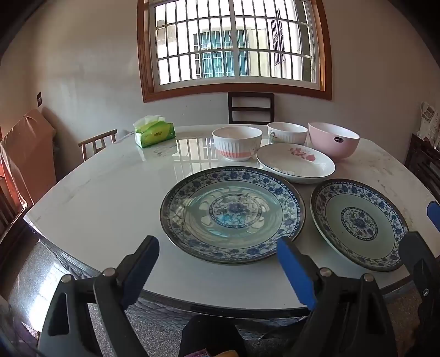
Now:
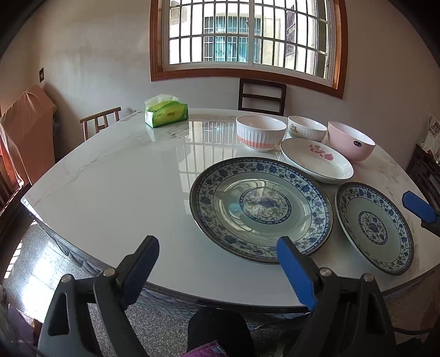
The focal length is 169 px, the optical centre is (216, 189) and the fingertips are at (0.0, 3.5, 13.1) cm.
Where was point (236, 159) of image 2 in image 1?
[210, 170]
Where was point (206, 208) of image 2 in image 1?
[176, 217]
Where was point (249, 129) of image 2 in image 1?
[226, 140]
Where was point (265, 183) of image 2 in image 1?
[237, 189]
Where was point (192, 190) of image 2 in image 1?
[164, 201]
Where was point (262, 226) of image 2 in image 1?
[229, 231]
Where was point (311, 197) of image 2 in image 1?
[284, 199]
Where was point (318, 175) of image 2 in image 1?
[294, 177]
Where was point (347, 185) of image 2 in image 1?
[327, 183]
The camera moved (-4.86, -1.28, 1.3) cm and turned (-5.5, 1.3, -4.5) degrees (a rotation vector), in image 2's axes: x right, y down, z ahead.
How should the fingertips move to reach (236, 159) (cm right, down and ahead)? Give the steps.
In image 1: (210, 170)
Lens distortion: small
With the camera's turn undone = (210, 170) rotated by (5.5, -1.3, 4.5) degrees = (208, 153)
Disparity in x = 208 - 236 = -28 px
Pixels from centre = 208 - 216 = -8 px
Depth = (focal length * move right - pixels from centre * move ahead) / disparity = (169 * (-4.86) - (-8) * 1.3) / (-28) = (-821.34 - (-10.4)) / (-28) = -810.94 / (-28) = 29.0 cm
Right of the camera ≈ 3.5 cm
Down from the camera ≈ -5.4 cm
Offset = (right, down, depth) - fingertips = (3.5, -5.4, 29.0) - (0.0, 3.5, 13.1) = (3.5, -8.9, 15.9) cm
Between the fingers? no
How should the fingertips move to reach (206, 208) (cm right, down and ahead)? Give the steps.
In image 1: (176, 217)
Lens distortion: small
With the camera's turn undone = (176, 217) rotated by (5.5, -1.3, 4.5) degrees = (171, 197)
Disparity in x = 171 - 206 = -35 px
Pixels from centre = 171 - 216 = -45 px
Depth = (focal length * move right - pixels from centre * move ahead) / disparity = (169 * (-4.86) - (-45) * 1.3) / (-35) = (-821.34 - (-58.5)) / (-35) = -762.84 / (-35) = 21.8 cm
Right of the camera = (x - centre x) * depth / focal length = (206 - 216) * 21.8 / 169 = -1.3 cm
Down from the camera = (y - centre y) * depth / focal length = (208 - 189) * 21.8 / 169 = 2.5 cm
Offset = (right, down, depth) - fingertips = (-1.3, 2.5, 21.8) - (0.0, 3.5, 13.1) = (-1.3, -1.0, 8.7) cm
Between the fingers? no
